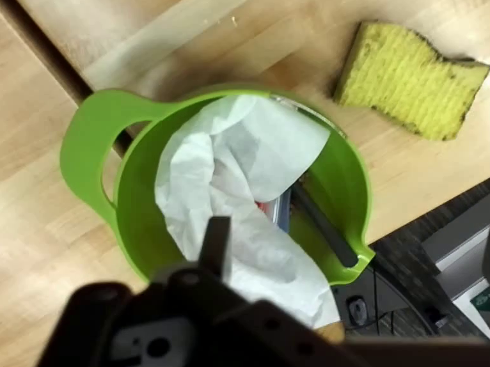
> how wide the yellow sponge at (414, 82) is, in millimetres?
67
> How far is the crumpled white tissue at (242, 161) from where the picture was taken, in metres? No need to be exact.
0.35
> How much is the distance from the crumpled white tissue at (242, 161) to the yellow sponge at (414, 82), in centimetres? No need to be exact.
15
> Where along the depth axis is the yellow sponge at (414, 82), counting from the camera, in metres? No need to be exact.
0.37
